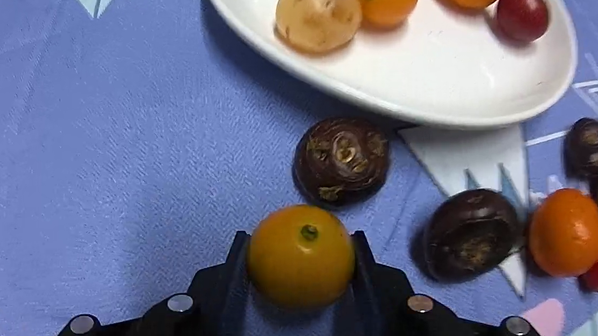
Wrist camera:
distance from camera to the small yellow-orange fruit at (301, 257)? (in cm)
9.2 centimeters.

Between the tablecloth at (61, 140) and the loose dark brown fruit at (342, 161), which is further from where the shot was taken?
The tablecloth.

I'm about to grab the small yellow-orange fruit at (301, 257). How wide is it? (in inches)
1.4 inches.

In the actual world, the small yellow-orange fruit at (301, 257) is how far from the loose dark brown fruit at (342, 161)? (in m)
0.051 meters.

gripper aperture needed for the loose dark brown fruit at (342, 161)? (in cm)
4.0 centimeters.

